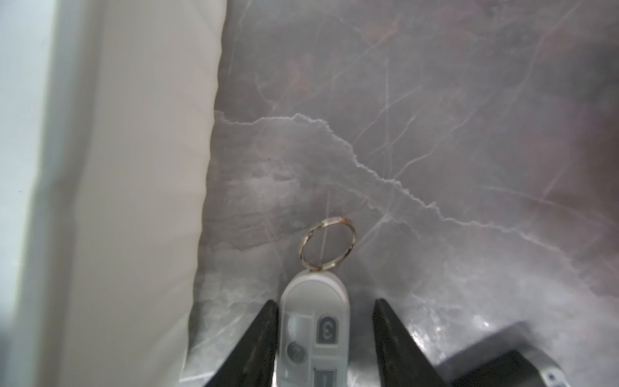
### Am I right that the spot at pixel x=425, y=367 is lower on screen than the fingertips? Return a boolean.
true

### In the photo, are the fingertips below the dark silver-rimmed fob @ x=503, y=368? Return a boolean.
false

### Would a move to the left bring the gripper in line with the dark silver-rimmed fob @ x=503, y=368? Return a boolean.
false

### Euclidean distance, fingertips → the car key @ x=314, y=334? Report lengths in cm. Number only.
1.4

